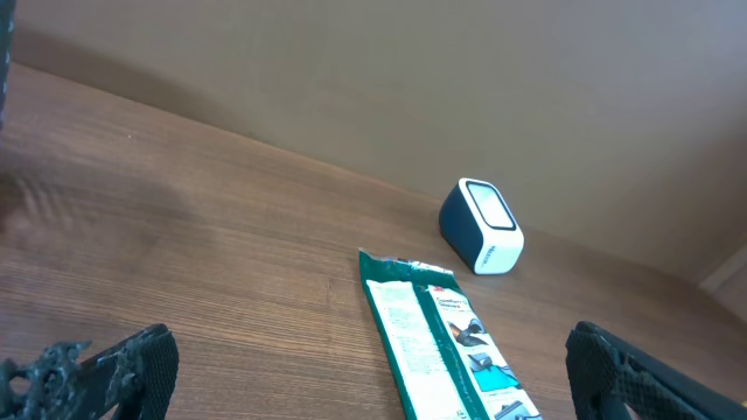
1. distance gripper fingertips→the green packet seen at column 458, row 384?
25.7 cm
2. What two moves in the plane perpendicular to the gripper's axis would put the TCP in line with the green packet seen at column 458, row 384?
7.0 cm to the right, 19.7 cm down
